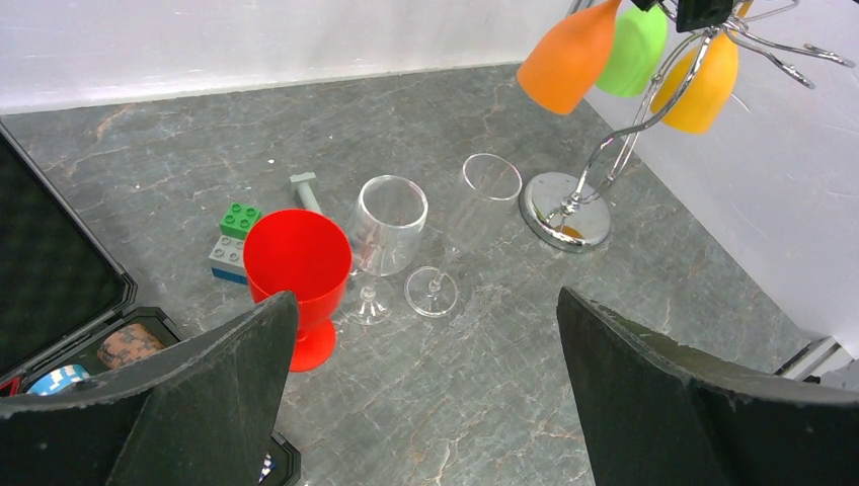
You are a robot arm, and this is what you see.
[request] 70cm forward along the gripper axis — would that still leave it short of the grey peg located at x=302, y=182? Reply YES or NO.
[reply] NO
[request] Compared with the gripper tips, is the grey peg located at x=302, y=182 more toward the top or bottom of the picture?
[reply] The grey peg located at x=302, y=182 is nearer the top of the picture than the gripper tips.
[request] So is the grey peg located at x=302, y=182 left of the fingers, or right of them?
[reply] I'm going with left.
